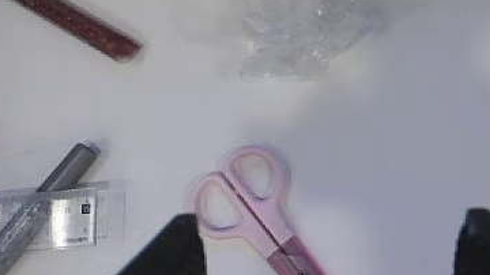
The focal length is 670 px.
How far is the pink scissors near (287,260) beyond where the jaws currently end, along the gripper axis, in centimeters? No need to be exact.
17
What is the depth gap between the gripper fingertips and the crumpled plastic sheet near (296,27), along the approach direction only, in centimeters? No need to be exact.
25
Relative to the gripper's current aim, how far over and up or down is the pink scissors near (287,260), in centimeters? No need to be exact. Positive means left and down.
[2, 14]
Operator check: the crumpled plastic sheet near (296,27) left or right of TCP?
left
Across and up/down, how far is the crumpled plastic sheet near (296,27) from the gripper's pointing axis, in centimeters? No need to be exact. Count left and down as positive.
[1, 5]
